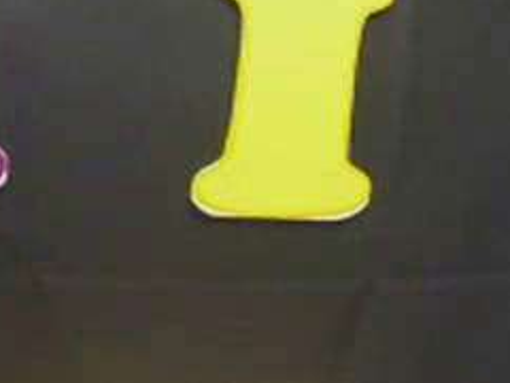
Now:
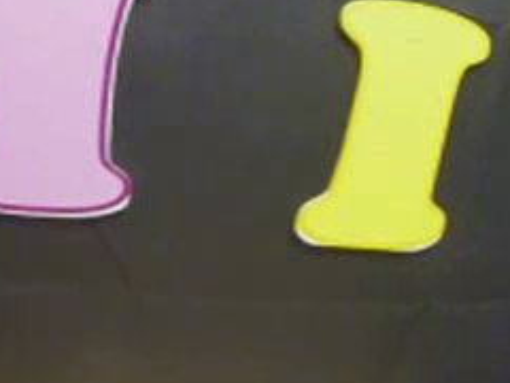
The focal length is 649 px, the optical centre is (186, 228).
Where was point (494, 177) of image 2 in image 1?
[422, 134]
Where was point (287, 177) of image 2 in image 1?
[177, 143]
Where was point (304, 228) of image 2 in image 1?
[202, 198]
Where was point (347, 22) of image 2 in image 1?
out of view
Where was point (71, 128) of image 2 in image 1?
out of view
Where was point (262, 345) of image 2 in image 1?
[175, 332]
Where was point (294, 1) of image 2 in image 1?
out of view
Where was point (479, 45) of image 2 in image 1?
out of view
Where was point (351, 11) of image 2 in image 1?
out of view
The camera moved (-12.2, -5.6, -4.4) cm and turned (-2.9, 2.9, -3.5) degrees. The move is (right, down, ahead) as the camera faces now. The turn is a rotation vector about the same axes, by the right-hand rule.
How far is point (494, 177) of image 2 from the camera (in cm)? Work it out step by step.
Match in image 1: (422, 134)
Lens distortion: too large to triangulate
Depth: about 61.5 cm
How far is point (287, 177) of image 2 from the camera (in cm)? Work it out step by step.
Match in image 1: (177, 143)
Lens distortion: too large to triangulate
Depth: about 57.1 cm
